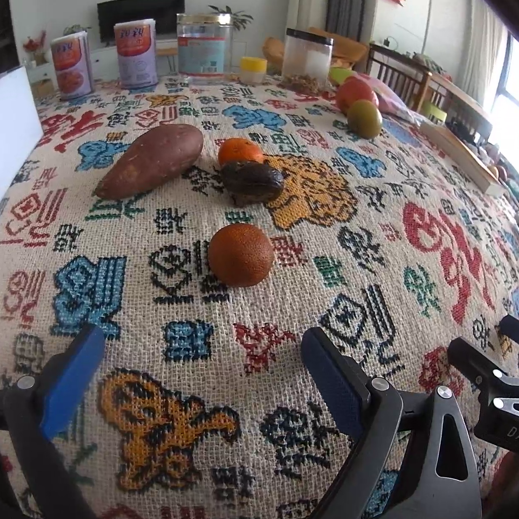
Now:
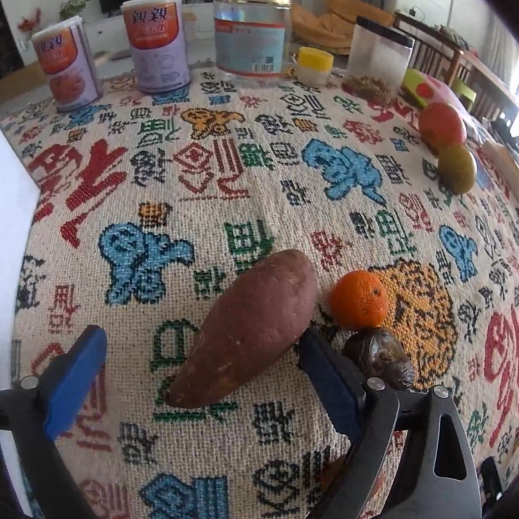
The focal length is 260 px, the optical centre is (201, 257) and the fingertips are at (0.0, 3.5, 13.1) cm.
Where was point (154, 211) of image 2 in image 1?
[116, 135]
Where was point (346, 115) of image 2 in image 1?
[271, 97]
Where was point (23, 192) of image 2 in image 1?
[32, 127]
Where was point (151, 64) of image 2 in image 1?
[130, 67]
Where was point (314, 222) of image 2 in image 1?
[219, 136]
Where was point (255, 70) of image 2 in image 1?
[202, 71]
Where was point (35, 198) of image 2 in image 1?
[40, 136]
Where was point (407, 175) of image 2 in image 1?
[312, 124]
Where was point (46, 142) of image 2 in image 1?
[50, 114]
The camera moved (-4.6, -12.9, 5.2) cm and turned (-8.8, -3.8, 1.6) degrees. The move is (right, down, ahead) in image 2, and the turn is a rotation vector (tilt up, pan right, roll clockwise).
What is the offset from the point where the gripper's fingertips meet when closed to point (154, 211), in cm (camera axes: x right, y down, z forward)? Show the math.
Match in image 1: (116, 135)
Lens distortion: too large to triangulate
Depth: about 17.0 cm
Right of the camera = (x - centre x) * depth / focal length = (154 - 201) * 17.0 / 260 = -3.1 cm
Down from the camera = (y - centre y) * depth / focal length = (211 - 257) * 17.0 / 260 = -3.0 cm
From the fingertips = (right, down, depth) - fingertips = (-3.1, -3.0, 17.0) - (0.0, 3.5, 13.1) = (-3.1, -6.5, 3.9) cm
Between the fingers? no
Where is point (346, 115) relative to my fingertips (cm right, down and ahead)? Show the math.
Match in image 1: (271, 97)
Lens distortion: too large to triangulate
Depth: about 22.2 cm
Right of the camera: about 16.0 cm
Down from the camera: about -15.5 cm
From the fingertips = (right, down, depth) - fingertips = (16.0, -15.5, 22.2) - (0.0, 3.5, 13.1) = (16.0, -19.0, 9.1) cm
Between the fingers? no
